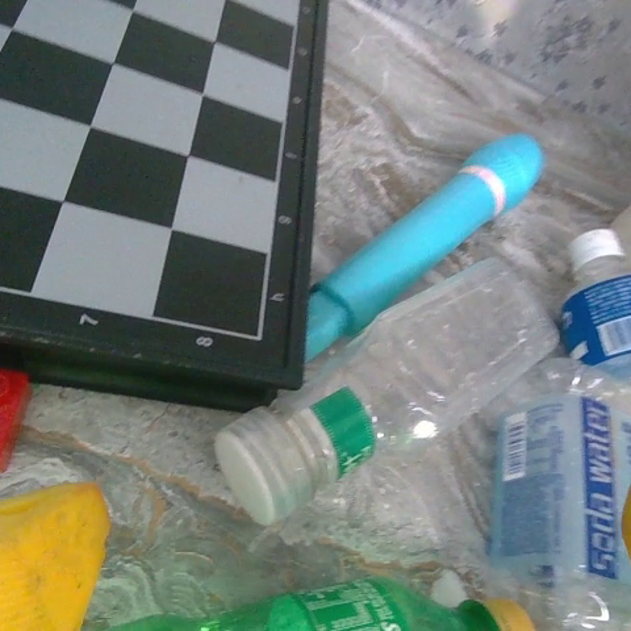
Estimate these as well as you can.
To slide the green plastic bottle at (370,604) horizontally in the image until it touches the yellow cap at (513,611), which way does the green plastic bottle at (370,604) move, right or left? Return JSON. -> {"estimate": "right"}
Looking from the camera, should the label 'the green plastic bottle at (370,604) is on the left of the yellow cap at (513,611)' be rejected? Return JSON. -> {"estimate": "no"}
